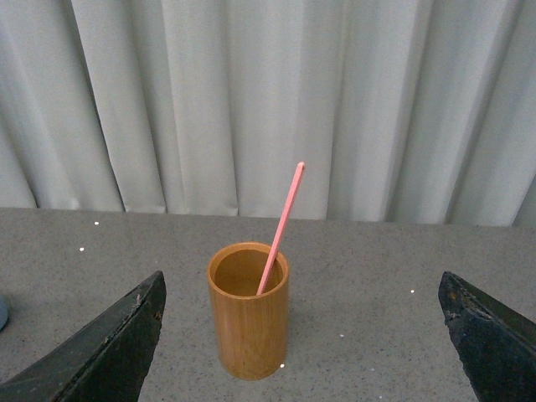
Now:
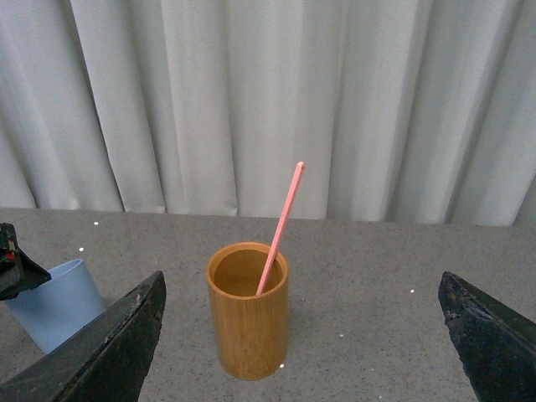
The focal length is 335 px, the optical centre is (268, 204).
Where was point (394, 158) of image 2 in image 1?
[395, 159]
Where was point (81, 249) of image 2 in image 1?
[82, 248]
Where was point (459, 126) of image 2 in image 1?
[459, 126]
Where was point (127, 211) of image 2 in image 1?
[128, 211]
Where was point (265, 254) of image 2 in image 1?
[265, 254]
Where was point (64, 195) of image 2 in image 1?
[65, 195]
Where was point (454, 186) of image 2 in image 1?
[454, 186]
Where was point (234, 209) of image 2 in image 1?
[234, 209]
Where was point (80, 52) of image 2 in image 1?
[81, 52]
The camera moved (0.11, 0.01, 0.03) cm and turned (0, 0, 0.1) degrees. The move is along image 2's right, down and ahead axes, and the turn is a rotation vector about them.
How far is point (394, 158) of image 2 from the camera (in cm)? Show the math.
In image 1: (395, 159)
Lens distortion: small
With the camera's turn undone = (395, 159) rotated by (0, 0, -0.1) degrees = (395, 159)
Disparity in x = 395 - 394 = 1 px, too small to triangulate
Estimated depth ≈ 58.5 cm
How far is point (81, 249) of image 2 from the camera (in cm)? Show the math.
In image 1: (82, 248)
Lens distortion: small
With the camera's turn undone = (82, 248) rotated by (0, 0, -0.1) degrees = (82, 248)
Disparity in x = 82 - 81 = 1 px, too small to triangulate
Estimated depth ≈ 55.7 cm
